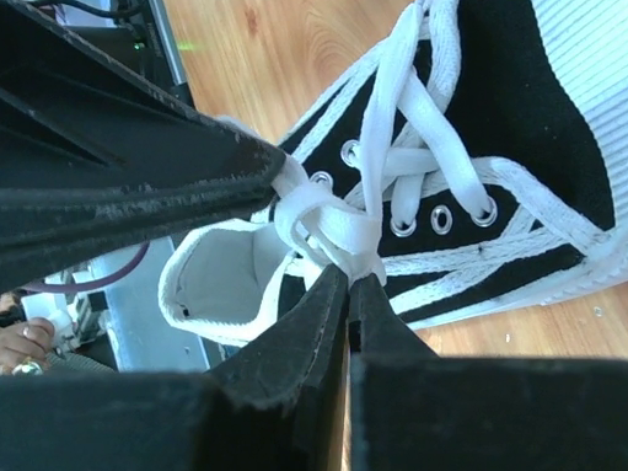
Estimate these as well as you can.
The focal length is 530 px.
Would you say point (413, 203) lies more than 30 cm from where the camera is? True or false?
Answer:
False.
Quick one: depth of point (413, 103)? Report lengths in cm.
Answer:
13.7 cm.
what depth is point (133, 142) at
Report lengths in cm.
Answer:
12.9 cm.
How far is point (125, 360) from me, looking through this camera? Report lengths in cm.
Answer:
81.9 cm.
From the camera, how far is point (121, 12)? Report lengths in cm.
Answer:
47.5 cm.
